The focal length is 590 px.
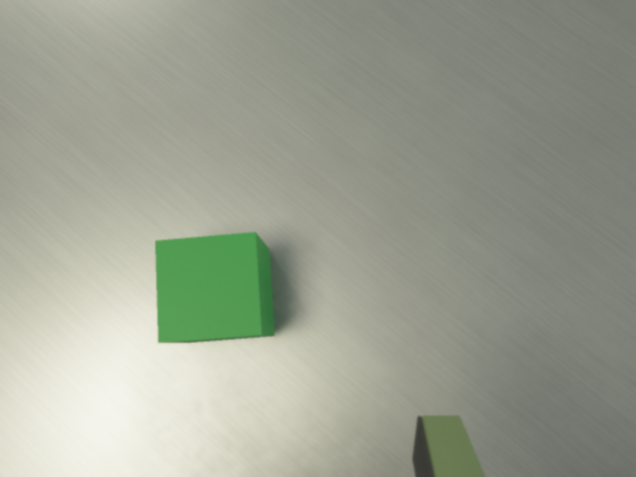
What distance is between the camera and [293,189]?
19.8 centimetres

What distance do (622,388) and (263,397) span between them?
0.361 ft

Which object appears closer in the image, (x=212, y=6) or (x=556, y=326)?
(x=556, y=326)

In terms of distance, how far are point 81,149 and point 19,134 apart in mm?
23

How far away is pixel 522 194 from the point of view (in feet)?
0.63

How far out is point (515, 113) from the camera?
0.20 metres

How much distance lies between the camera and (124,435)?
186 millimetres

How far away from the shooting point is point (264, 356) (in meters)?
0.19

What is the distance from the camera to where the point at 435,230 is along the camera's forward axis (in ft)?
0.63

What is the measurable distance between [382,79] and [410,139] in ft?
0.08

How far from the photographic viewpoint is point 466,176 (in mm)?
195

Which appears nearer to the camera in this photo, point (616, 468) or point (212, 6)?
point (616, 468)

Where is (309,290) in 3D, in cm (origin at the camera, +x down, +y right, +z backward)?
(1.7, -0.3, -19.1)

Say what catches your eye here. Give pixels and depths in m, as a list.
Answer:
- cube [213, 288]: 0.164 m

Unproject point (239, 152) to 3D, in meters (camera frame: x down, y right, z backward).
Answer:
(-0.029, -0.026, -0.201)

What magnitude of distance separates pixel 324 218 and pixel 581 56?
103 millimetres

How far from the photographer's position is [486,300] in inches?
7.40
